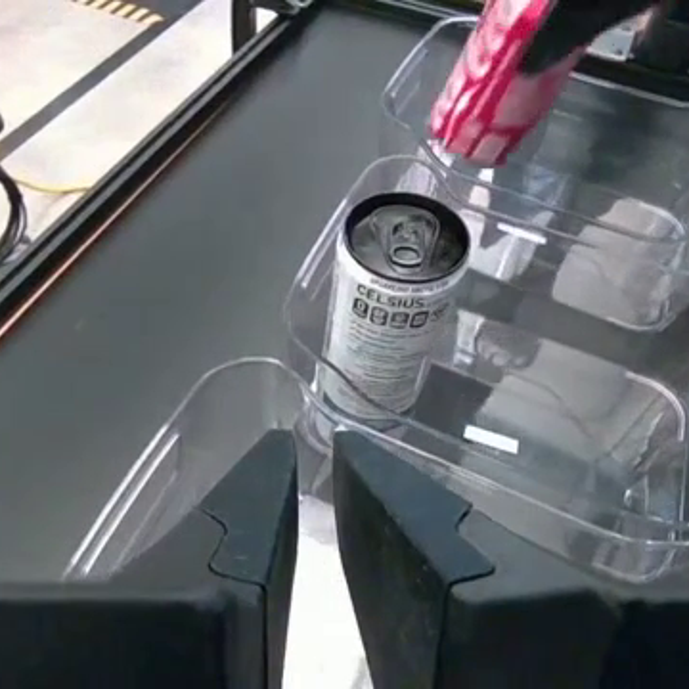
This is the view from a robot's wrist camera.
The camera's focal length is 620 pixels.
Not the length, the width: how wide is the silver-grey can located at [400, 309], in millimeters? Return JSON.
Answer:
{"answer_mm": 54}
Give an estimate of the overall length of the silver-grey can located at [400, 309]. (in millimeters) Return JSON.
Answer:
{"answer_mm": 99}
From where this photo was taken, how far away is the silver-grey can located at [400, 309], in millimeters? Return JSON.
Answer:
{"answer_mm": 262}
